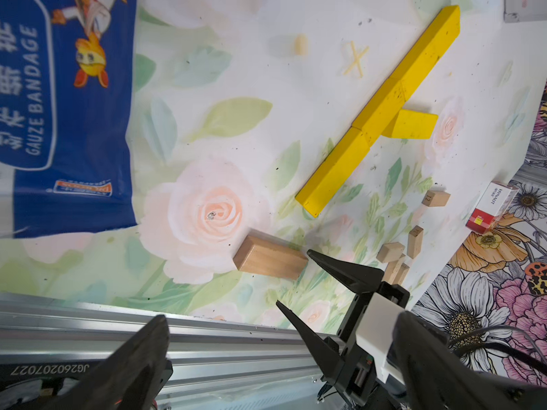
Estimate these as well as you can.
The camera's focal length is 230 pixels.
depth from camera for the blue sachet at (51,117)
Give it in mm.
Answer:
93 millimetres.
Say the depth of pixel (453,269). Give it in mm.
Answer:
772 millimetres.
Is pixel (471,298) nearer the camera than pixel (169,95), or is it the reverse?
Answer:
Pixel (169,95).
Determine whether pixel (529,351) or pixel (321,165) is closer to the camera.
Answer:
Pixel (321,165).
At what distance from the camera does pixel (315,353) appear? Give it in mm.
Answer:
207 millimetres.
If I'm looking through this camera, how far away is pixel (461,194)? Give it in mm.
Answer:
505 millimetres.
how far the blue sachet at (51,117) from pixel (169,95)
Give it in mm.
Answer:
59 millimetres.
